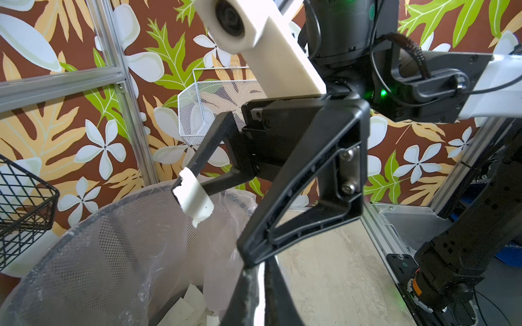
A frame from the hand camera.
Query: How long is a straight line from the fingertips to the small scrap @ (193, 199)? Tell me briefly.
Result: 6.6 cm.
